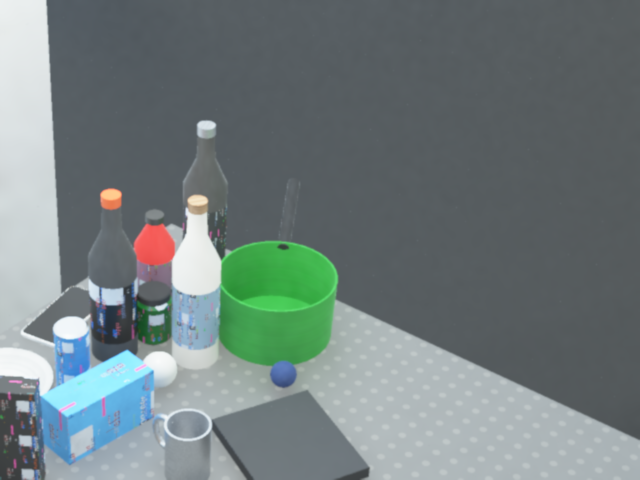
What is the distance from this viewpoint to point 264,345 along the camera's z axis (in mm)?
2202

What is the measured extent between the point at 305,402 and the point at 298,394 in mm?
22

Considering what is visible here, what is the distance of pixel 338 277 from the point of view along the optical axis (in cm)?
380.6

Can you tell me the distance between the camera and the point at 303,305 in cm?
236.4

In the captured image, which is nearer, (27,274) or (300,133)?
(27,274)

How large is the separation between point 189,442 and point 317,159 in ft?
8.13

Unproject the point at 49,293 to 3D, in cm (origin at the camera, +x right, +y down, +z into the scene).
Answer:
(-56.8, 11.2, 284.9)

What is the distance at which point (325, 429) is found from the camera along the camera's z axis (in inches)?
81.70

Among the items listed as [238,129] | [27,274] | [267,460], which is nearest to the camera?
[267,460]

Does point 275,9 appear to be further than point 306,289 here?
Yes

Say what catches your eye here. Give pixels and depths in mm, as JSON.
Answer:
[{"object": "ball", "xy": [283, 374], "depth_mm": 2156}, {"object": "mug", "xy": [185, 444], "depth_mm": 1933}]

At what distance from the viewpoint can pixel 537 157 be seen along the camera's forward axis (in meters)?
4.44

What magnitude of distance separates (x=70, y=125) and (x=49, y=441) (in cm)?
252.6

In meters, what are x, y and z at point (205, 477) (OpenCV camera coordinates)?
(-0.168, 0.348, 1.988)

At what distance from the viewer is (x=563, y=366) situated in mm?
3537

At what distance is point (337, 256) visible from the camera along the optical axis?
3892 mm

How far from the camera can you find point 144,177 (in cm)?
418.3

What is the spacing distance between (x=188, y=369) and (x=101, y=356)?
14.3cm
